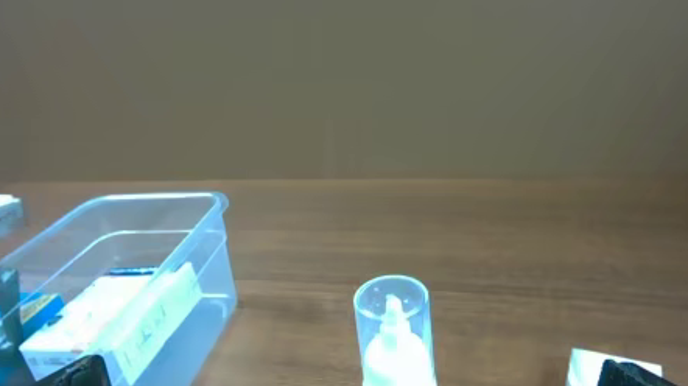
gripper tip distance to the container at pixel (151,232): 37.1 centimeters
the bottle at pixel (391,298) forward distance from tips along the gripper's axis: 8.9 centimeters
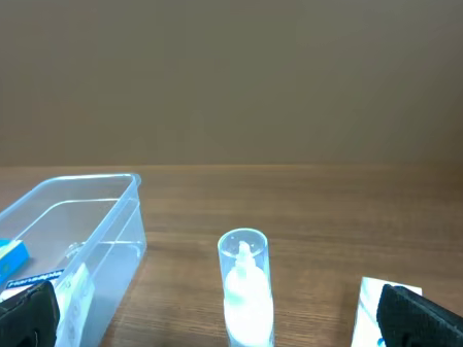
gripper tip distance to the container at pixel (75,220): 38.9 centimeters
the bottle at pixel (235,272) forward distance from tips along the gripper's axis: 8.2 centimeters
